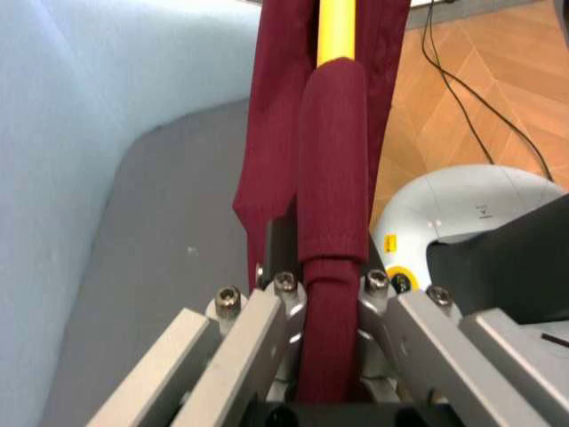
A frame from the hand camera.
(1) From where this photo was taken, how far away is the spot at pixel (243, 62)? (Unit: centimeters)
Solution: 67.4 centimetres.
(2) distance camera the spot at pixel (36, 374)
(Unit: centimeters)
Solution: 52.0 centimetres.
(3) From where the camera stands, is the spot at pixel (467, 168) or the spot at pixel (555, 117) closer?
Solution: The spot at pixel (467, 168).
